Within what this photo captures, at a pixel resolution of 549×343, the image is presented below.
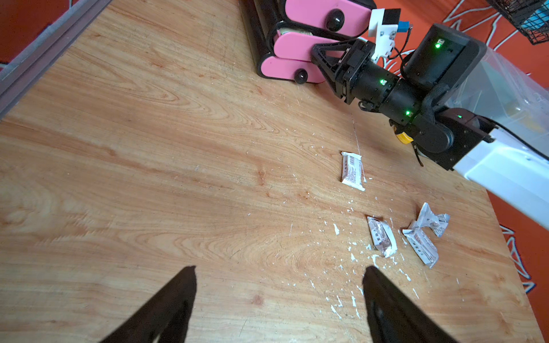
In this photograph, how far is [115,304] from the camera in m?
0.206

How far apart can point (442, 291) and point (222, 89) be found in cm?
58.8

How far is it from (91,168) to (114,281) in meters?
0.131

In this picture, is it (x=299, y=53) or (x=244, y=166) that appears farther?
(x=299, y=53)

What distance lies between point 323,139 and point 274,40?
0.207m

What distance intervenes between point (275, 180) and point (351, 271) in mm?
198

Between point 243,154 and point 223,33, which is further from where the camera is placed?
point 223,33

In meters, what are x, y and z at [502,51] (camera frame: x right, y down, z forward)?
(0.663, -0.316, 0.562)

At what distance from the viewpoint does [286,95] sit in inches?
16.77

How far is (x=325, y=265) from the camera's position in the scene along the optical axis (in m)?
0.317

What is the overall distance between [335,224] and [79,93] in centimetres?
43.9

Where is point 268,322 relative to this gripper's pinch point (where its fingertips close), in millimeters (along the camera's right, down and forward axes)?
(-12, 145, 160)

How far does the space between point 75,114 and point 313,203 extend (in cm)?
37.3

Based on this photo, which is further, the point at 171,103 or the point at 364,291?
the point at 171,103

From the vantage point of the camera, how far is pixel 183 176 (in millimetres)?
280

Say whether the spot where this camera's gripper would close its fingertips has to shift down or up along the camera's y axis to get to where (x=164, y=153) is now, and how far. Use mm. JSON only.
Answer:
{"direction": "up", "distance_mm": 69}

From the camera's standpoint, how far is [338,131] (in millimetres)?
450

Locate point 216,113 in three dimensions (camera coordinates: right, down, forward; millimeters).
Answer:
(-107, -87, 340)

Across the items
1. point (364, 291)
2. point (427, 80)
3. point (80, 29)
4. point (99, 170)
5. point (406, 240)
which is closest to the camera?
point (364, 291)

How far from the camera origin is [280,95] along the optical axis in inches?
16.49

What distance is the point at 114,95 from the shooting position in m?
0.284

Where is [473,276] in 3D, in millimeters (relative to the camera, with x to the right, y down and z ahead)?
(465, 245, 453)

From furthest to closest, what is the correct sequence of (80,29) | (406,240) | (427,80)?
1. (406,240)
2. (80,29)
3. (427,80)

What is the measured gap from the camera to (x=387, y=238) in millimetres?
362

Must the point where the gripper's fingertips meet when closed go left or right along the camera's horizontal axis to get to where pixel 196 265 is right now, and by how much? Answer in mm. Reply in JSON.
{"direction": "left", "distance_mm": 104}

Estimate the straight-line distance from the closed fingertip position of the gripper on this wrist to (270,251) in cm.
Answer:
20.7

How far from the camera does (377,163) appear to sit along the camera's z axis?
46.4cm
